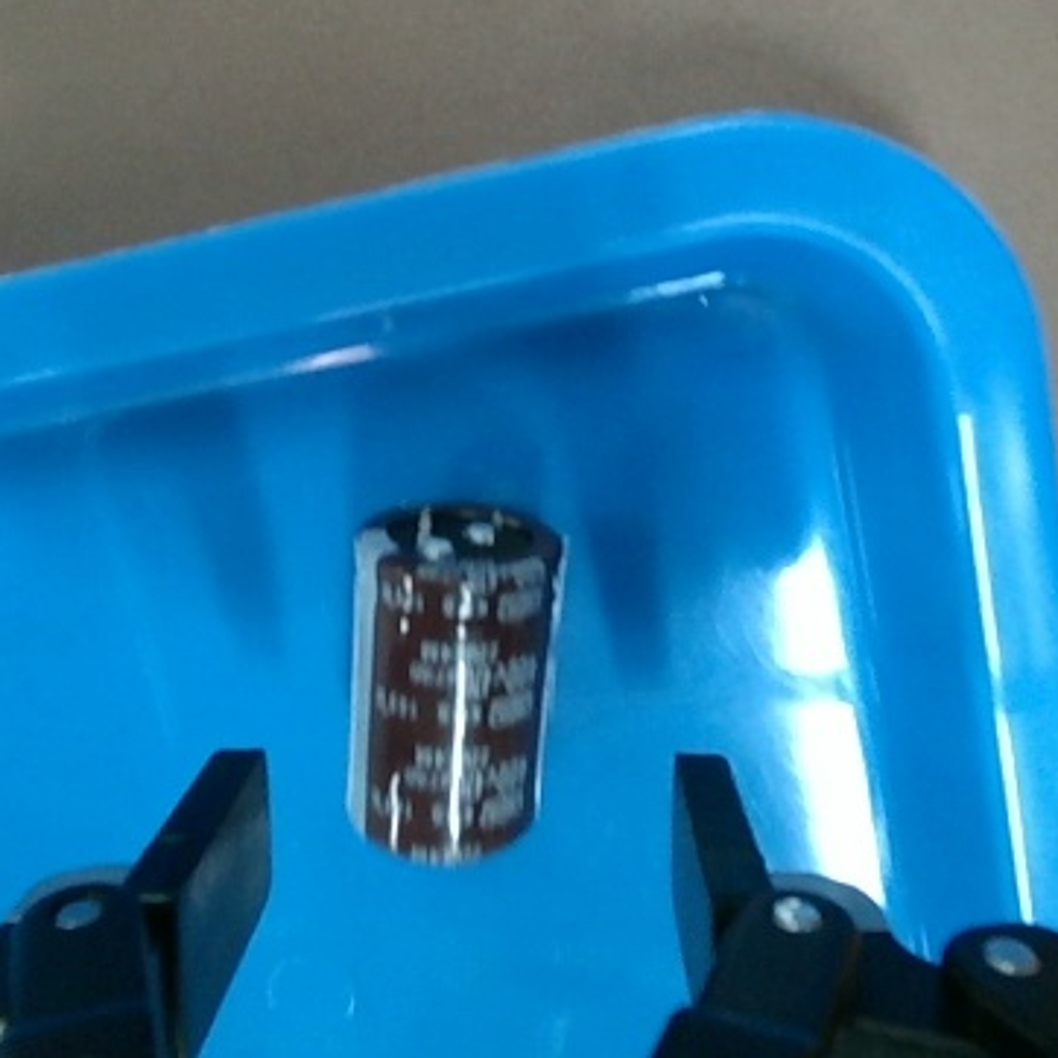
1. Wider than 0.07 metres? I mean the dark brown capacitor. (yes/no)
No.
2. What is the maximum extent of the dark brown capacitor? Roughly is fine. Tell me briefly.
0.05 metres.
